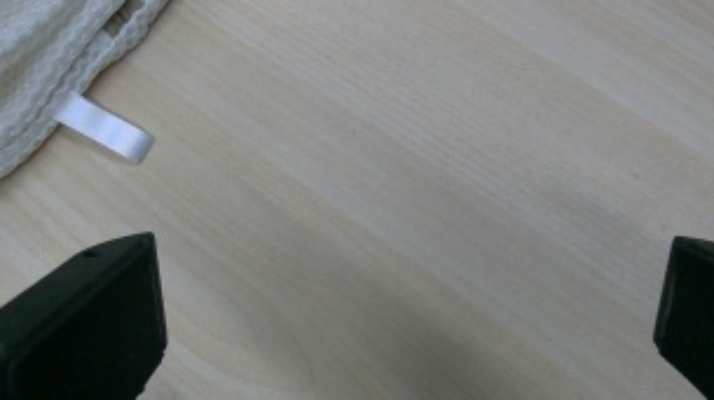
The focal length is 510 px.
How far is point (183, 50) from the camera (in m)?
0.175
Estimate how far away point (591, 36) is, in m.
0.169
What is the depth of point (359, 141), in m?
0.166
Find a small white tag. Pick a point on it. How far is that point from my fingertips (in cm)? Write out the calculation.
Where the fingertips would meet: at (404, 249), depth ≈ 11.2 cm
Small white tag: at (108, 127), depth ≈ 16.8 cm
Ahead = object depth - fingertip depth = 16.8 - 11.2 = 5.6 cm
Right of the fingertips ≈ -9.4 cm
Down from the fingertips ≈ -3.7 cm
Distance = √(ahead² + right² + down²) = √(5.6² + (-9.4)² + (-3.7)²) = 11.6 cm
